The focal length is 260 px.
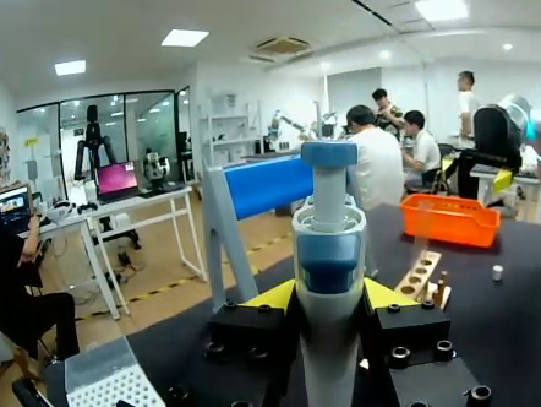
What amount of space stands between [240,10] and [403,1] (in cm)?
196.9

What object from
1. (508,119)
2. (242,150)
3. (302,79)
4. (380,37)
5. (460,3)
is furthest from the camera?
(302,79)

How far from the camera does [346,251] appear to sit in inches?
2.85

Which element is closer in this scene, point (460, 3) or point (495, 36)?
point (460, 3)

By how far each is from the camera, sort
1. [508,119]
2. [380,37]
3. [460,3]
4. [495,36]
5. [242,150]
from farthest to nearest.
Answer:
1. [242,150]
2. [380,37]
3. [495,36]
4. [460,3]
5. [508,119]

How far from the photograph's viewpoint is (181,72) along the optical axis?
501.5cm

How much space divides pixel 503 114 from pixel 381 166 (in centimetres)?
133.4

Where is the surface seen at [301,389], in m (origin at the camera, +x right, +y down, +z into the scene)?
(0.026, 0.245, 0.278)

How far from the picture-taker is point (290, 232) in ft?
9.387

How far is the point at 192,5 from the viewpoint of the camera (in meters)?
2.225

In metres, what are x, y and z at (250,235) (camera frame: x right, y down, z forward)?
(-0.228, 0.357, 2.862)

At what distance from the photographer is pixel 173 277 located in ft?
6.825

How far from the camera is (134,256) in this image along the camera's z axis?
2.499 m

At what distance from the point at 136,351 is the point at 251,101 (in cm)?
554.6

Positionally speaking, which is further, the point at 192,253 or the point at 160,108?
the point at 160,108

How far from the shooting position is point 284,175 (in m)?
0.391

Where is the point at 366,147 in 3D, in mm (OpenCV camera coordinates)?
(616, -361, 1573)

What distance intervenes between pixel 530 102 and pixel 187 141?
7.407 meters

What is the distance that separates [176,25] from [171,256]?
2.812m

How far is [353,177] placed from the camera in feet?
1.593

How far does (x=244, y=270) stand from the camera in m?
0.326

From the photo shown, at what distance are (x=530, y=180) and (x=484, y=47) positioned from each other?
3332 millimetres
